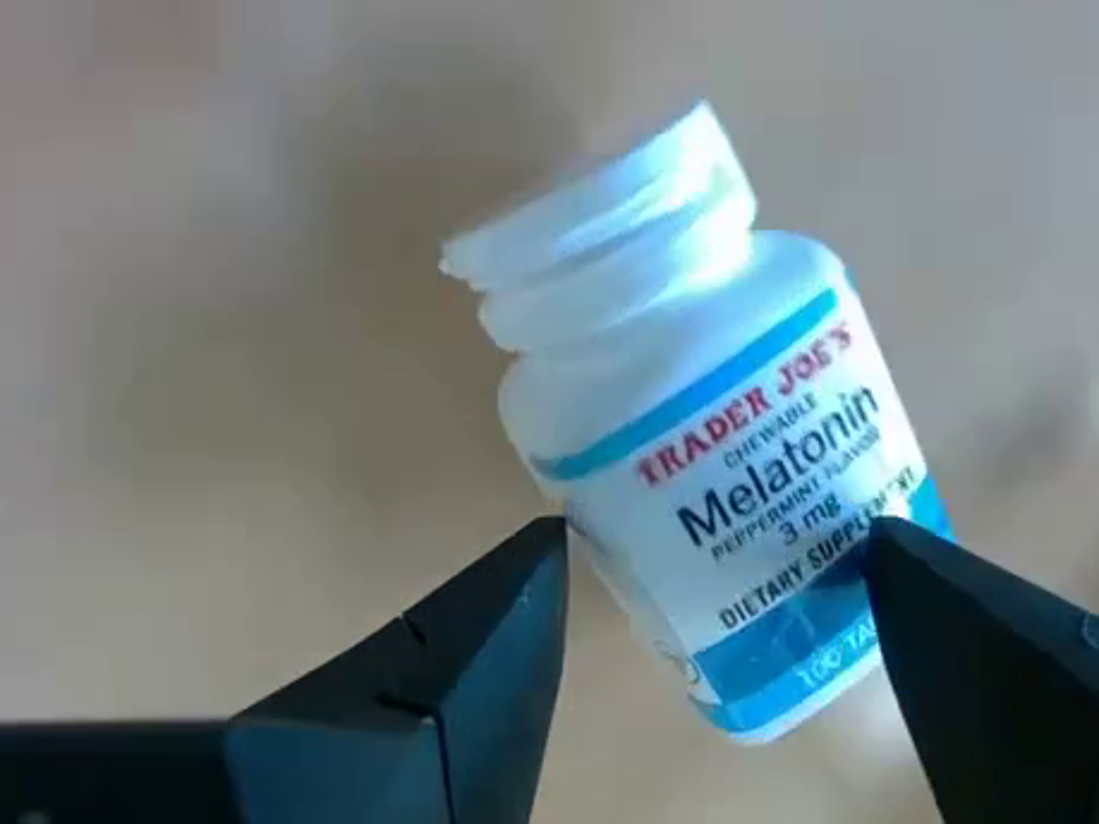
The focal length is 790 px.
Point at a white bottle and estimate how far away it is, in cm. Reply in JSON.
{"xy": [702, 408], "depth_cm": 9.3}
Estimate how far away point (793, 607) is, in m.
0.102
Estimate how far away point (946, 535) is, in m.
0.114
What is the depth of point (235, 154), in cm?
9.2
